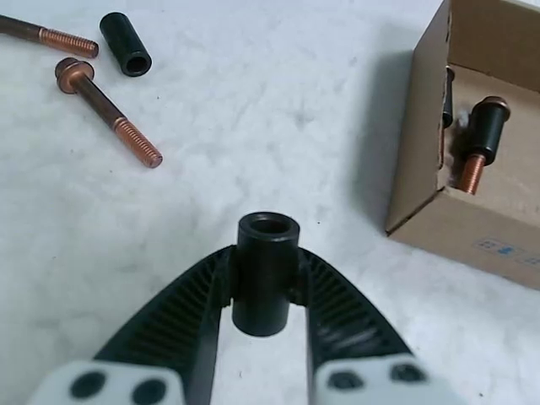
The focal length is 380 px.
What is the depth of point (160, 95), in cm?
22.1
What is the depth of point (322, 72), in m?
0.243
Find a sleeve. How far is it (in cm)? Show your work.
Position in the image: (267, 287)
Edges: (269, 212), (269, 336)
Size in the image = 336 - 212 = 124 px
Real size ≈ 4.1 cm
Distance from the camera = focal length · real size / size in the image = 380 · 4.1 / 124 = 12.6 cm
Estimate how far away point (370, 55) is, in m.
0.255
